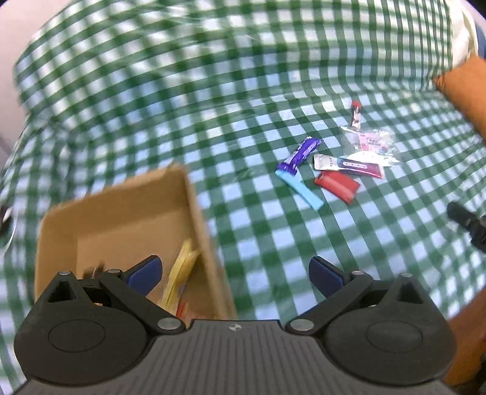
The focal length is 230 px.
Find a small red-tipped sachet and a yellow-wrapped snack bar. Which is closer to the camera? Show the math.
Small red-tipped sachet: at (356, 114), depth ≈ 49.1 cm
Yellow-wrapped snack bar: at (180, 277), depth ≈ 29.8 cm
Depths: 29.8 < 49.1
Closer to the camera: yellow-wrapped snack bar
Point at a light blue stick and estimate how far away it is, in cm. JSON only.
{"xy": [299, 189], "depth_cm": 40.9}
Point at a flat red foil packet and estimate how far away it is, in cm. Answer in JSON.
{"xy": [336, 184], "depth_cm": 40.1}
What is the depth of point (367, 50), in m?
0.454
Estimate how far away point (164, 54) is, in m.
0.410
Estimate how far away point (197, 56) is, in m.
0.431
